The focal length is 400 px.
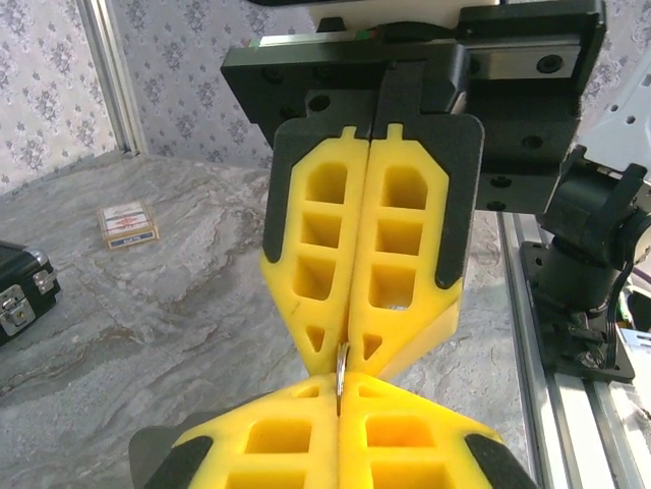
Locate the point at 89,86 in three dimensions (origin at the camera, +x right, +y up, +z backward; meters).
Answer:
(-0.448, 0.295, -0.732)

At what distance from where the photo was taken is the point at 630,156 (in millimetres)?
302

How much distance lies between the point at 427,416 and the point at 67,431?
317 mm

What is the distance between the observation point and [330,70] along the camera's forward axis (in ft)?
0.35

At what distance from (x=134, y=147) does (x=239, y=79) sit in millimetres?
822

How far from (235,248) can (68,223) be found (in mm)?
242

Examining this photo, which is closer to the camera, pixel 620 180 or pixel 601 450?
pixel 601 450

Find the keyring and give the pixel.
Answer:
[341,369]

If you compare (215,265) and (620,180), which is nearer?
(620,180)

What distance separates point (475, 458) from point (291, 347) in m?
0.31

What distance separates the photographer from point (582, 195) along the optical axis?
0.32 metres

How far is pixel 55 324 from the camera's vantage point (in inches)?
14.68

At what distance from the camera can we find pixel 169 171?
67.6 cm

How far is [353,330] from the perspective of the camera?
94 millimetres

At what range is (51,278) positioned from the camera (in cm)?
37.6

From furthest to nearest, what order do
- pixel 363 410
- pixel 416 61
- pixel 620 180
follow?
pixel 620 180 > pixel 416 61 > pixel 363 410

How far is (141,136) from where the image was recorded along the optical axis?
2.723 ft

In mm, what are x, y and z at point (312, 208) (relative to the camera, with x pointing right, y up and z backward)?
(-4, 9, -100)
